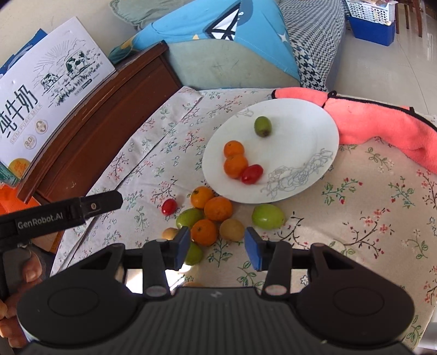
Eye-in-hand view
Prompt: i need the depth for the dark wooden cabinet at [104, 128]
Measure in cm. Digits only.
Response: 38.8

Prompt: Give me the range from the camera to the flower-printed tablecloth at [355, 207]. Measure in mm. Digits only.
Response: 190

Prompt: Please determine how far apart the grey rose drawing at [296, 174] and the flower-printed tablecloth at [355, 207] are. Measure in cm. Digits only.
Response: 8.2

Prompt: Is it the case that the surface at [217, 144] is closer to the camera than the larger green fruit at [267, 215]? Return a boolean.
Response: False

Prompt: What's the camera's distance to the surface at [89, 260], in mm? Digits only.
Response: 67

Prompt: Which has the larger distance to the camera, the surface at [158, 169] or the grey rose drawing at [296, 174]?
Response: surface at [158, 169]

